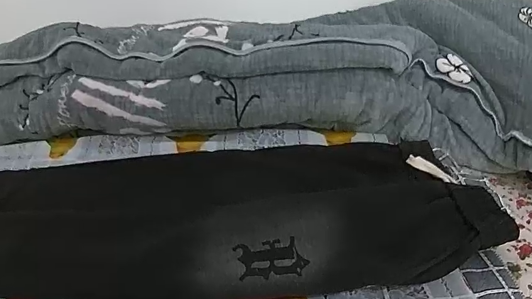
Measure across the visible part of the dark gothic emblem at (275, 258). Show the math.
True span: about 5.7 cm
Endpoints: (241, 264), (302, 255)
Span in pixels = sqrt((302 - 241)^2 + (264 - 255)^2) = 62 px
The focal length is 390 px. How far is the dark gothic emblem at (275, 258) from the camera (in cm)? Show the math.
Depth = focal length * true span / span in pixels = 390 * 5.7 / 62 = 35.9 cm
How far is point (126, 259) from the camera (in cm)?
36.7
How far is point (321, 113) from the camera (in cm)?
60.1
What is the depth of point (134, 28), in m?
0.697
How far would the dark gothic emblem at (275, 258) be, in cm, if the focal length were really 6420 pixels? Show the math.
Depth = focal length * true span / span in pixels = 6420 * 5.7 / 62 = 590.2 cm
